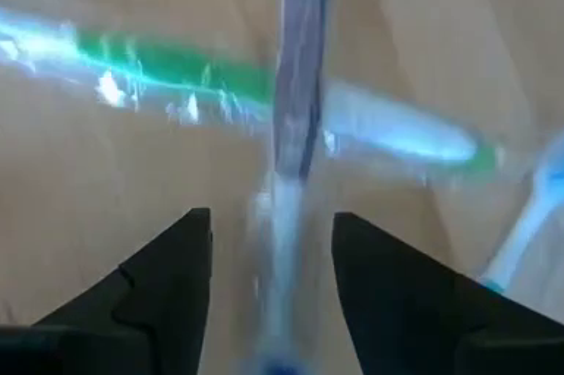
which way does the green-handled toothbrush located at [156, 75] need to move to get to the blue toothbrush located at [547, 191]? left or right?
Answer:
right
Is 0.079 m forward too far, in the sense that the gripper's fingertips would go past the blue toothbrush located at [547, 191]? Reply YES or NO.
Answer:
YES
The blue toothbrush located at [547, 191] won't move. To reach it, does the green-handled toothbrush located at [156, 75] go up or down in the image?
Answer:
down
